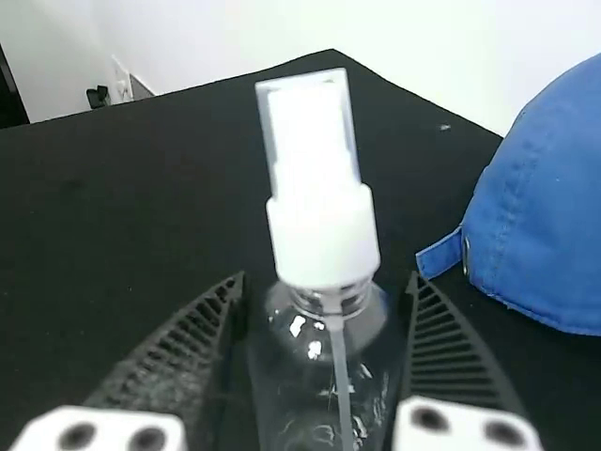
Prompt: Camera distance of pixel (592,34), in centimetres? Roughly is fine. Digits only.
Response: 28

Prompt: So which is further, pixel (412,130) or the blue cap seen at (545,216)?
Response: pixel (412,130)

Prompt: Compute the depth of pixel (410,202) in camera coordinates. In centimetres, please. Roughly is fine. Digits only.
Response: 28

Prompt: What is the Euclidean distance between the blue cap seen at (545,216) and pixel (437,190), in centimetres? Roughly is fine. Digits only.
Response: 10

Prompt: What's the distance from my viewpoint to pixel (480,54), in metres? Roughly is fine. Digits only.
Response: 0.35

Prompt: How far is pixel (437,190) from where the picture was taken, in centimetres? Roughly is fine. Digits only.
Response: 29

